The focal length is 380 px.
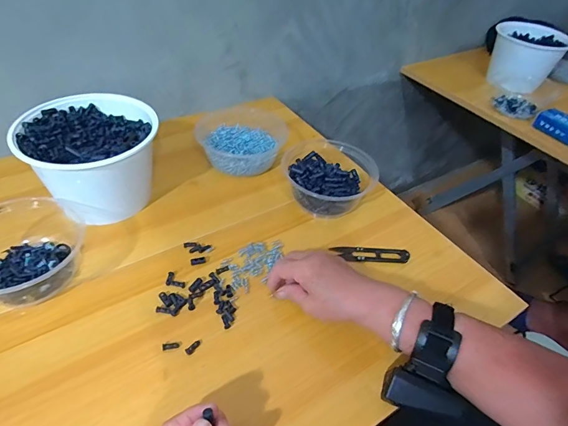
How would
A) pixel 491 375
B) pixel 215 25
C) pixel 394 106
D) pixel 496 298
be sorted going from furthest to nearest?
pixel 394 106 > pixel 215 25 > pixel 496 298 > pixel 491 375

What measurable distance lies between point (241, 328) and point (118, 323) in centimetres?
12.8

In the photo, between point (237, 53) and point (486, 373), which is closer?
point (486, 373)

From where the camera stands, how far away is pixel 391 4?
2.472 feet

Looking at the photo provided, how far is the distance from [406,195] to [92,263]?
3.042 ft

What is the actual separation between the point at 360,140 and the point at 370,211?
424 mm

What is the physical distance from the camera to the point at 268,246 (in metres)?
0.49

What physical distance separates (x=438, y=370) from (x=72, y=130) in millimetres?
498

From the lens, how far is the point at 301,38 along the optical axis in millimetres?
713

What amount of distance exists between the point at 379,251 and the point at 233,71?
42.1 cm

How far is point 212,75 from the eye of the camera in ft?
2.21

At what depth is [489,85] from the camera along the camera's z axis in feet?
2.67

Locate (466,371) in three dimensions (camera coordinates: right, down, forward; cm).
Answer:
(15.9, 13.8, 33.5)

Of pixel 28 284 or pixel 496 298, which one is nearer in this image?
pixel 28 284

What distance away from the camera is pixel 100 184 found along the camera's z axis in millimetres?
476

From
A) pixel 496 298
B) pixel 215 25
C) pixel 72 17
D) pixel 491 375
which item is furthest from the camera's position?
pixel 215 25

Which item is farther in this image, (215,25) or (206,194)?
(215,25)

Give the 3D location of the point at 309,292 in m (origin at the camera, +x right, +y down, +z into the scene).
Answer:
(0.027, 0.082, 0.395)

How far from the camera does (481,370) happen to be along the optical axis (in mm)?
327

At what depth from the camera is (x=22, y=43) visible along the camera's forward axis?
55.1 cm

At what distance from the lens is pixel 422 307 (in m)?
0.36

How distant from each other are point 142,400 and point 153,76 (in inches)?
19.30

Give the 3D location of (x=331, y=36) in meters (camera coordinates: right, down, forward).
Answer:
(0.090, -0.339, 0.738)
